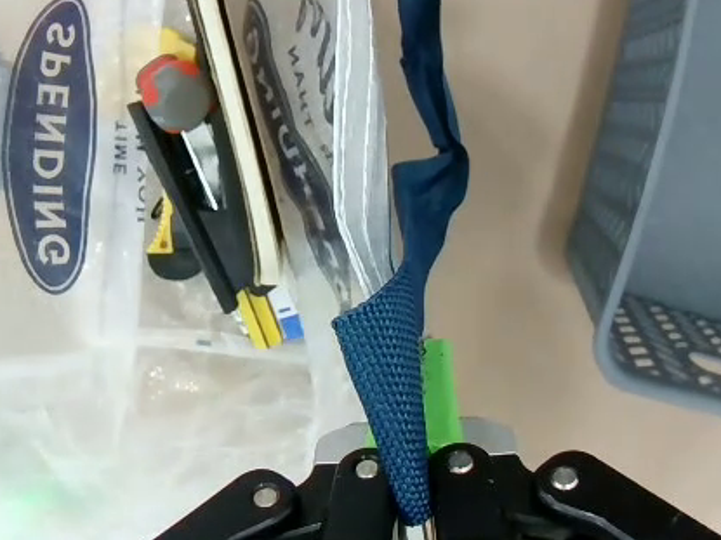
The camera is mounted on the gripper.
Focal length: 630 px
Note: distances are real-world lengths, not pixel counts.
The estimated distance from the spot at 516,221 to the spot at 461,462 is 0.27 m.
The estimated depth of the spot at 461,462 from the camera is 0.10 m.
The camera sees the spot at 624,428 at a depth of 0.36 m.
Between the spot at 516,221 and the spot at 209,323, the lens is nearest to the spot at 209,323.
